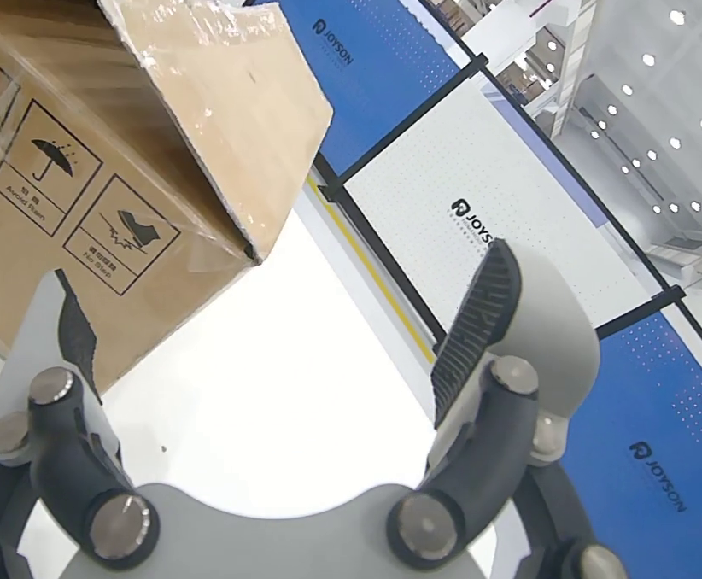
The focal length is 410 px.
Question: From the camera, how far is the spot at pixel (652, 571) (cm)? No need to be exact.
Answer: Estimated at 239 cm.

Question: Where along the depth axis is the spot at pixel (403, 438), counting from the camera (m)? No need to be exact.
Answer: Close to 0.50 m.

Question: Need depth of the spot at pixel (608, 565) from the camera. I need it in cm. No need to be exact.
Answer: About 8 cm from the camera.

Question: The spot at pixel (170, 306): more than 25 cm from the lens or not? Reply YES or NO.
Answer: NO.

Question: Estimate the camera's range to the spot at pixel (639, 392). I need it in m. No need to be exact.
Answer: Estimated at 2.30 m.

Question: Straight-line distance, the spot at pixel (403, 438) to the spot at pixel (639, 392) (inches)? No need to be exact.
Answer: The distance is about 90 in.

